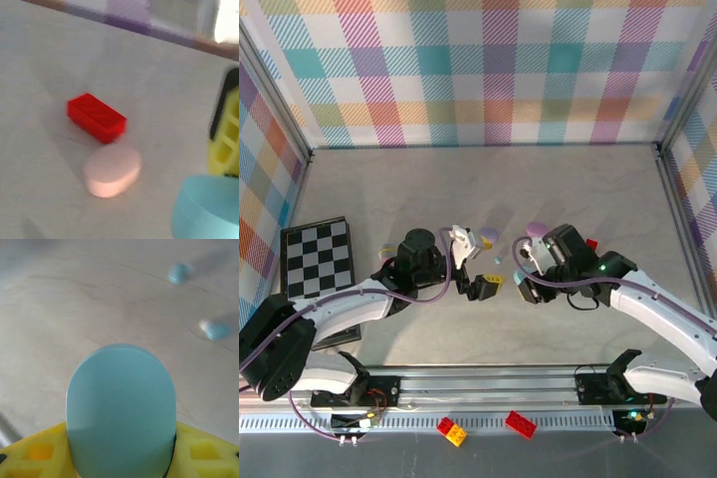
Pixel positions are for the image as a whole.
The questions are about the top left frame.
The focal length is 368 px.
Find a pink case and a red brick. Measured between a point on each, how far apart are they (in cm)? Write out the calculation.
Pink case: at (112, 170), depth: about 33.6 cm
Red brick: at (96, 117), depth: about 39.6 cm
Gap in the image plane: about 5.7 cm
Depth gap = 39.6 - 33.6 = 6.0 cm
Straight-line distance = sqrt(gap in the image plane^2 + depth gap^2) = sqrt(5.7^2 + 6.0^2) = 8.3 cm
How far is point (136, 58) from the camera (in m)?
0.554
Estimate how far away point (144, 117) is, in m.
0.444
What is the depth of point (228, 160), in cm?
17.3
